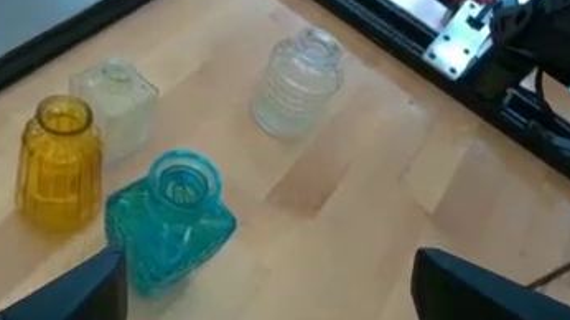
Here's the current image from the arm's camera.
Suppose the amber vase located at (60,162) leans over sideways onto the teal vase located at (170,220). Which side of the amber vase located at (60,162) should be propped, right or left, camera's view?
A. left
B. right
B
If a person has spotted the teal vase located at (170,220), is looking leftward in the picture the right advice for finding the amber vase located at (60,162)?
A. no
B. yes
B
